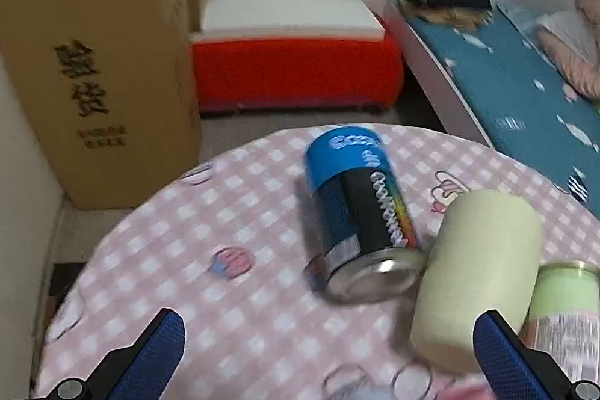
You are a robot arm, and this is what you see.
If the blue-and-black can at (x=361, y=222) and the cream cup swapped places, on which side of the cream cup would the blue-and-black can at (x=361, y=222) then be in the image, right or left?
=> Right.
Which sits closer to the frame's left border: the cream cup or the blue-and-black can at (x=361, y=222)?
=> The blue-and-black can.
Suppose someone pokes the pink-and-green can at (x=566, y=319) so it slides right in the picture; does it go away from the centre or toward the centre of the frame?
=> Away from the centre.
